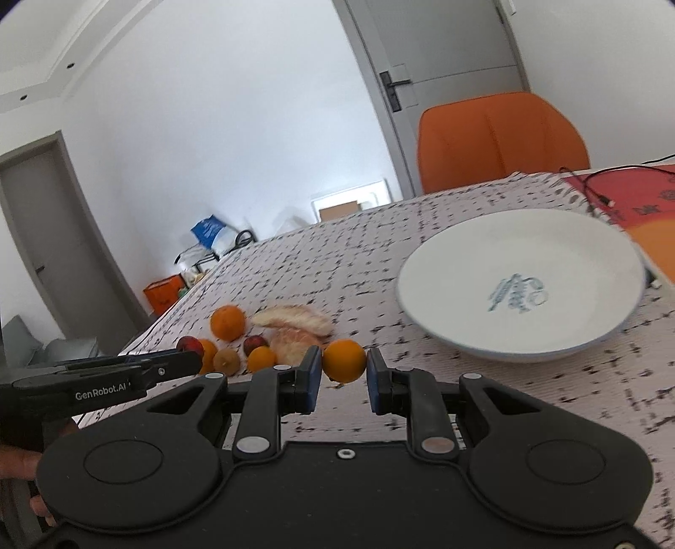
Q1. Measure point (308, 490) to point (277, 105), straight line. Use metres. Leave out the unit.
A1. 1.911

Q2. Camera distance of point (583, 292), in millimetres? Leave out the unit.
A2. 199

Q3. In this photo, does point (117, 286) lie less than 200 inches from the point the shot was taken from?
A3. Yes.

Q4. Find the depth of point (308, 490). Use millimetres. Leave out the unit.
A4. 45

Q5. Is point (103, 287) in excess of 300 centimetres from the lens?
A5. No.

